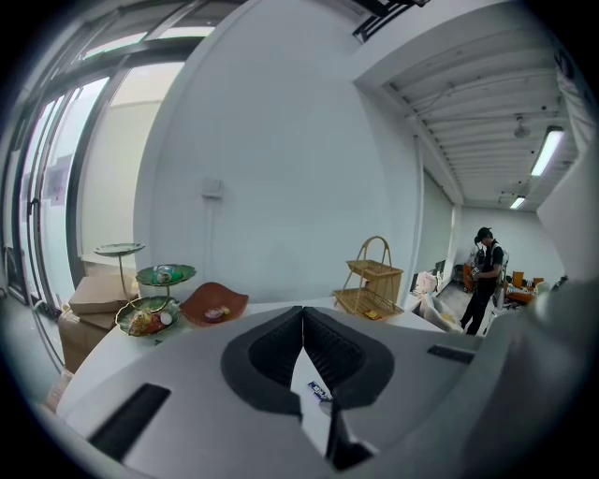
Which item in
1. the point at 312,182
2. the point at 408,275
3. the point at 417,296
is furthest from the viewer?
the point at 417,296

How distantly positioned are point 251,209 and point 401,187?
1330mm

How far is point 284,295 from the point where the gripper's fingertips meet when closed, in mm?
709

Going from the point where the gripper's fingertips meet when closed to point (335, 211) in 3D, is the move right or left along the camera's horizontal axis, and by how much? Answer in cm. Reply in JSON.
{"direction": "right", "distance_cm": 19.7}

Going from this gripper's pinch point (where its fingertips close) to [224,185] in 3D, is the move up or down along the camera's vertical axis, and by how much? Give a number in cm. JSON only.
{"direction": "up", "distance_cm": 29.1}

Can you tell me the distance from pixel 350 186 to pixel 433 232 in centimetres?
240.5

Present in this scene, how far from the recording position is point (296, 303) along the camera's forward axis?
63.0cm

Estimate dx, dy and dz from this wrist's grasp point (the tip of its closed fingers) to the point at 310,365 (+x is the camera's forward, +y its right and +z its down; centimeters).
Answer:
(19.6, 1.5, 29.2)

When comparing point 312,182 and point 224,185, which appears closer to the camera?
point 224,185

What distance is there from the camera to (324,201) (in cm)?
79.4

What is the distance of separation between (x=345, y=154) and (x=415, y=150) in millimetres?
1276

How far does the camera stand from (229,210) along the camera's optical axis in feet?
1.965

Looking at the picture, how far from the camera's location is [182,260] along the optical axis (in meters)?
0.527

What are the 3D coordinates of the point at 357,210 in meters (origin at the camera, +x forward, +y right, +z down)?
(0.910, 0.374, -0.190)

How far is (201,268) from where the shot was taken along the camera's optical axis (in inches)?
22.38

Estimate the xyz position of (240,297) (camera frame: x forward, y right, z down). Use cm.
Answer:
(49.7, -23.8, 23.2)

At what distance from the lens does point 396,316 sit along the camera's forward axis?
0.519m

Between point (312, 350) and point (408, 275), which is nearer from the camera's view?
point (312, 350)

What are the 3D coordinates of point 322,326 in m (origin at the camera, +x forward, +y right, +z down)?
(0.080, 0.013, 0.055)

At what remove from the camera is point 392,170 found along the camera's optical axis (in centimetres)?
105.8

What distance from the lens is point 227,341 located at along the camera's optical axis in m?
0.057

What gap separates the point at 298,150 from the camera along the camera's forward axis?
27.15 inches

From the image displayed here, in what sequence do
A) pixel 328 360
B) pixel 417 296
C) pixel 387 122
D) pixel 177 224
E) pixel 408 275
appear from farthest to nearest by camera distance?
pixel 417 296 > pixel 408 275 > pixel 387 122 > pixel 177 224 > pixel 328 360

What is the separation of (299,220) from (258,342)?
2.289 ft

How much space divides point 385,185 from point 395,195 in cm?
18.0

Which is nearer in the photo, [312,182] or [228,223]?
[228,223]

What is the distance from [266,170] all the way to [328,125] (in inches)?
20.65
